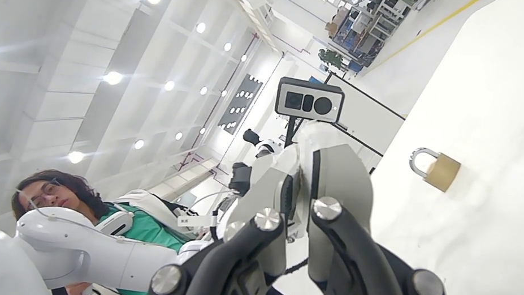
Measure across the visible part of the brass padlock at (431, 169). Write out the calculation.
Real size ≈ 4.2 cm
Edges: (425, 180), (441, 152)
Size in the image = √((441 − 425)² + (180 − 152)²) = 32 px
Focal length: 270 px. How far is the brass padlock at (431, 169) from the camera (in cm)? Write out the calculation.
Depth = focal length × real size / size in the image = 270 × 4.2 / 32 = 35.4 cm
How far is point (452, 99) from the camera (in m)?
0.48
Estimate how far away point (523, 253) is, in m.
0.21
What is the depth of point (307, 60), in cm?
625.6
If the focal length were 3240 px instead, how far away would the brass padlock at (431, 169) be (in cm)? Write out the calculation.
Depth = focal length × real size / size in the image = 3240 × 4.2 / 32 = 425.2 cm
